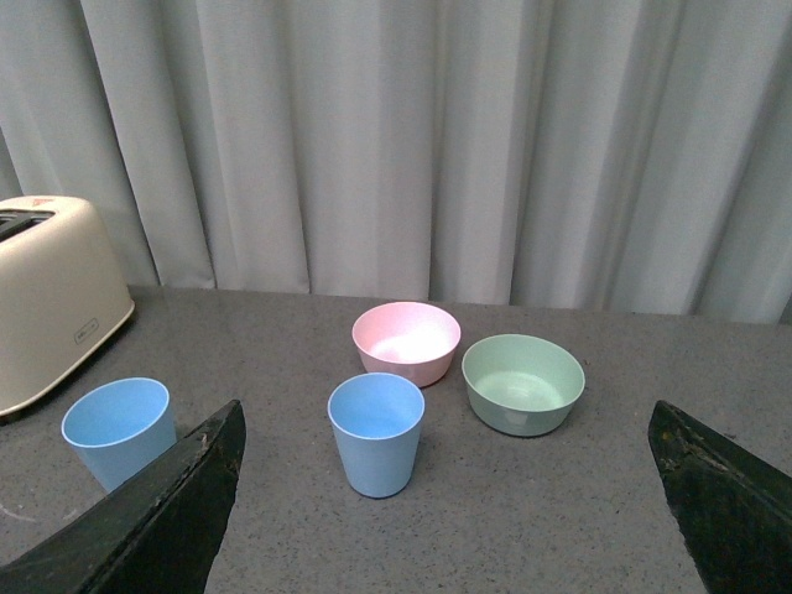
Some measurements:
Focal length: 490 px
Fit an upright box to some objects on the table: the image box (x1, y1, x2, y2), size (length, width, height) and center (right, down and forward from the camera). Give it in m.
1. blue plastic cup: [328, 372, 424, 499]; [0.076, 0.075, 0.083]; [-0.017, 0.120, 0.413] m

